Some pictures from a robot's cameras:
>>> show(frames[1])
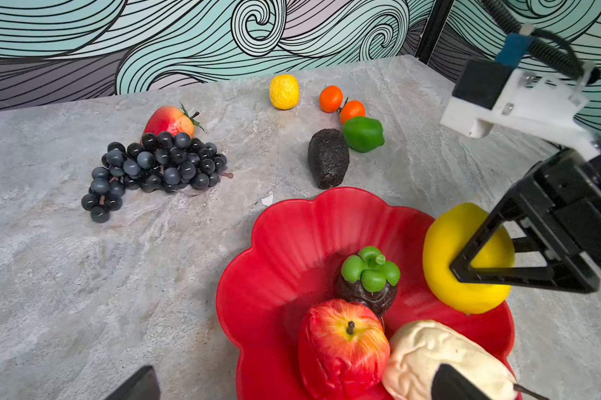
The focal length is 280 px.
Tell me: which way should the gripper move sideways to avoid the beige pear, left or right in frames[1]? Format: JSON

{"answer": "left"}

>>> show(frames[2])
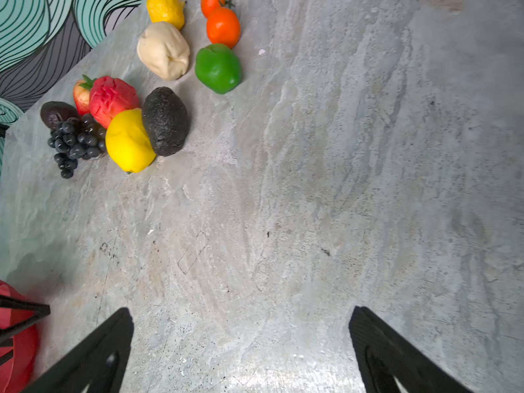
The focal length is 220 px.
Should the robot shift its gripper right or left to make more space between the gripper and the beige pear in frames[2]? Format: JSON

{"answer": "right"}

